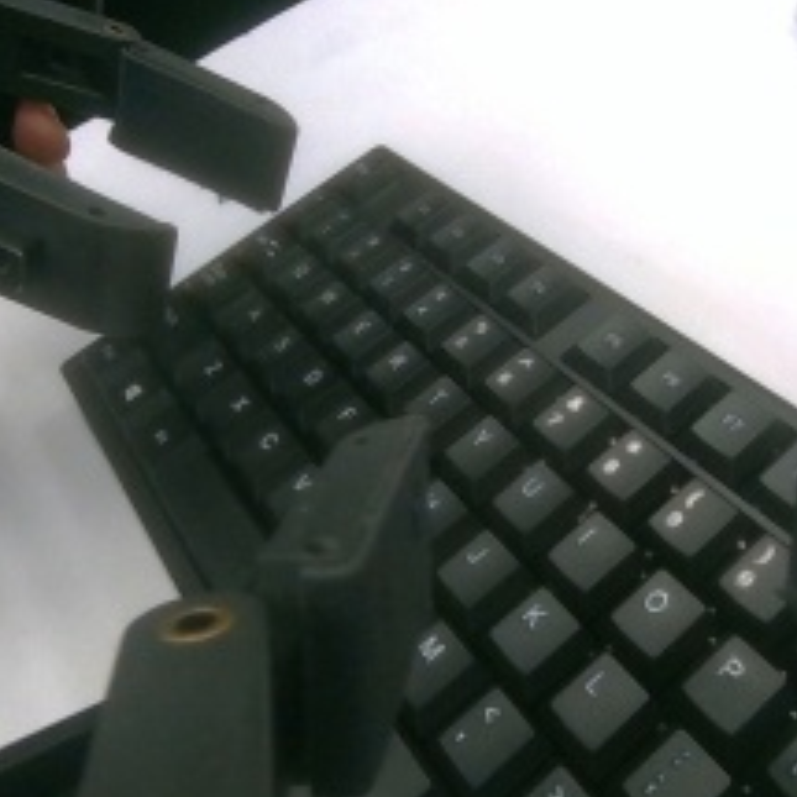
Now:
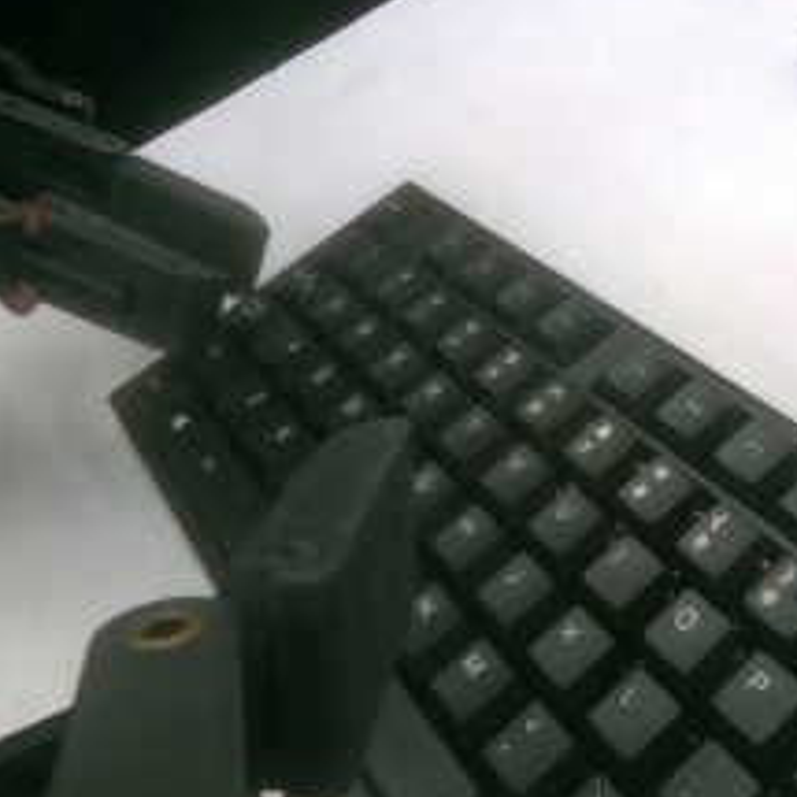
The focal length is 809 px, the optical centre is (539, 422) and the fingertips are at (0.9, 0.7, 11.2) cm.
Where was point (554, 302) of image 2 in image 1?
[527, 269]
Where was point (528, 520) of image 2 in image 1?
[492, 496]
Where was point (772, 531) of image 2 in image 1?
[750, 510]
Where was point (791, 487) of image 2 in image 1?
[771, 463]
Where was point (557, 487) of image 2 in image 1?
[525, 461]
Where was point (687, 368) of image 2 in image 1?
[665, 338]
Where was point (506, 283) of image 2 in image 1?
[477, 249]
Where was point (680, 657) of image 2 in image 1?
[650, 642]
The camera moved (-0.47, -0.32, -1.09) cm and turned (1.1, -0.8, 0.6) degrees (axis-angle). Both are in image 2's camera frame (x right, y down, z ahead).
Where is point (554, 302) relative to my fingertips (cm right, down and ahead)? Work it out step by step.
Match in image 1: (527, 269)
Lens distortion: small
Without the rotation = (527, 269) rotated by (-1.1, 0.8, -0.6) degrees = (537, 285)
Shift in x = 537 − 554 = -17 px
Pixels from centre = 537 − 539 = -2 px
Depth = (focal length × move right − pixels from centre × move ahead) ÷ shift = (809 × (-0.47) − (-2) × (-1.09)) ÷ (-17) = (-380.23 − 2.18) ÷ (-17) = -382.41 ÷ (-17) = 22.5 cm
Right of the camera = (x − centre x) × depth ÷ focal length = (554 − 539) × 22.5 ÷ 809 = 0.4 cm
Down from the camera = (y − centre y) × depth ÷ focal length = (302 − 422) × 22.5 ÷ 809 = -3.3 cm
From the fingertips = (right, down, depth) − fingertips = (0.4, -3.3, 22.5) − (0.9, 0.7, 11.2) = (-0.5, -4.0, 11.3) cm
Between the fingers? no
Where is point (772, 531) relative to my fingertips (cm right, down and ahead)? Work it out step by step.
Match in image 1: (750, 510)
Lens distortion: small
Without the rotation = (750, 510) rotated by (-1.1, 0.8, -0.6) degrees = (764, 524)
Shift in x = 764 − 772 = -8 px, too small to triangulate
Depth ≈ 17.2 cm
Right of the camera = (x − centre x) × depth ÷ focal length = (772 − 539) × 17.2 ÷ 809 = 5.0 cm
Down from the camera = (y − centre y) × depth ÷ focal length = (531 − 422) × 17.2 ÷ 809 = 2.3 cm
From the fingertips = (right, down, depth) − fingertips = (5.0, 2.3, 17.2) − (0.9, 0.7, 11.2) = (4.1, 1.6, 6.0) cm
Between the fingers? no
